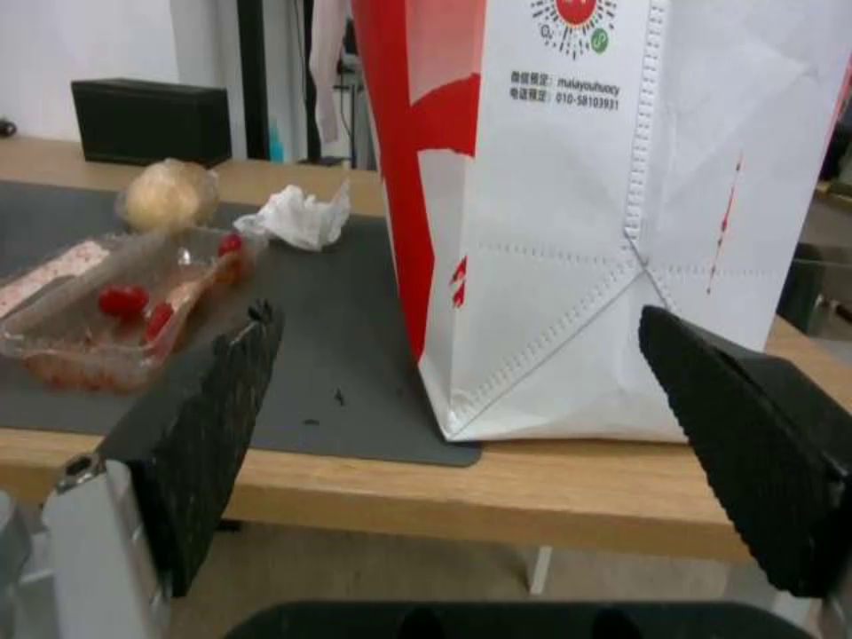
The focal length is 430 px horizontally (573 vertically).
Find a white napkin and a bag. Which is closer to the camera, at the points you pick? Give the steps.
White napkin: pixel (306, 223), depth ~ 51.2 cm
Bag: pixel (593, 161), depth ~ 23.3 cm
Comparison: 23.3 < 51.2
Closer: bag
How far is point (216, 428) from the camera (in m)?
0.093
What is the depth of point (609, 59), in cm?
21.7
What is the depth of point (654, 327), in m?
0.115
